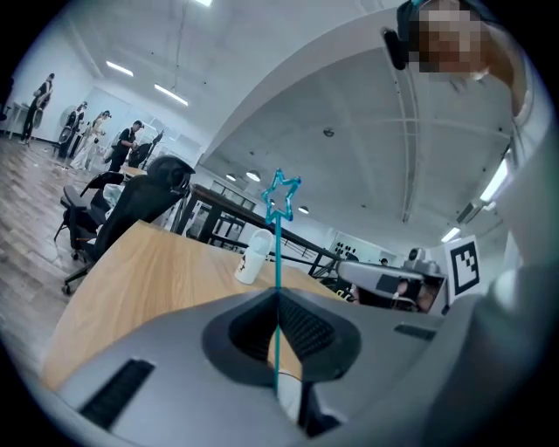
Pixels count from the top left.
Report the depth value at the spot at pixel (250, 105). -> 49.8 inches
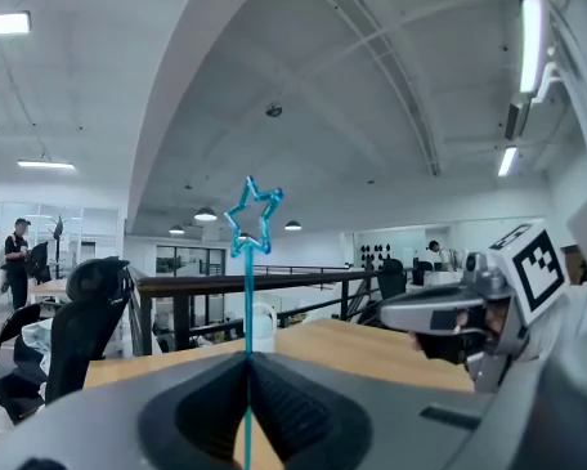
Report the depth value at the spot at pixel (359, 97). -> 104.6 inches
